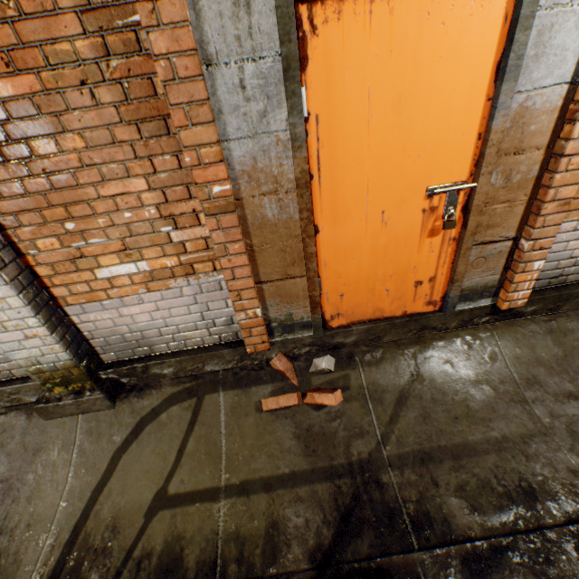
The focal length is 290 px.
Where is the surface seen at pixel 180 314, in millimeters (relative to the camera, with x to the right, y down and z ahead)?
(-898, 205, 2385)

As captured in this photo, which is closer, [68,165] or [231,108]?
[231,108]

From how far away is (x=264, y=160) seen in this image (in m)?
1.69

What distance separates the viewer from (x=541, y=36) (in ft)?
4.87

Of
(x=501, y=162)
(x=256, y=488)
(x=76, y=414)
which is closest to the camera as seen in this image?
(x=501, y=162)

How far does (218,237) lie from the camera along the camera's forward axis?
1.85m

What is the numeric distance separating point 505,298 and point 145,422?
325 centimetres

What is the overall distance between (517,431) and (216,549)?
2334mm

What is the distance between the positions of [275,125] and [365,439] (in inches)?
90.7

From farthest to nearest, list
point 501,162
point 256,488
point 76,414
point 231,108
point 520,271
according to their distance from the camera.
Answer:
point 76,414
point 520,271
point 256,488
point 501,162
point 231,108

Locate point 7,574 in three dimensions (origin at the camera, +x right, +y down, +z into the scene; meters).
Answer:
(-1.90, 1.92, 1.95)

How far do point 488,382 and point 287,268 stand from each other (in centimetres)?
196

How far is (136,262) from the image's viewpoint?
6.81 ft

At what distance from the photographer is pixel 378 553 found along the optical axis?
5.92 ft

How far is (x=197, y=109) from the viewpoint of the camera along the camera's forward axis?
1.44 metres

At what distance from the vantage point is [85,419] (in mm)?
2531

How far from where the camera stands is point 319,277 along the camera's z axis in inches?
87.4

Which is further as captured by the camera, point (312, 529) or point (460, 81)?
point (312, 529)

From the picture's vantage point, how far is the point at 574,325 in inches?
102

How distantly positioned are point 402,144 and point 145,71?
1452 mm

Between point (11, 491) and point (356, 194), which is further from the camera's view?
point (11, 491)

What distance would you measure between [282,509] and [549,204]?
2.79 m

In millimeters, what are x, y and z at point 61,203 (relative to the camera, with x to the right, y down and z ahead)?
(-1411, -534, 1788)
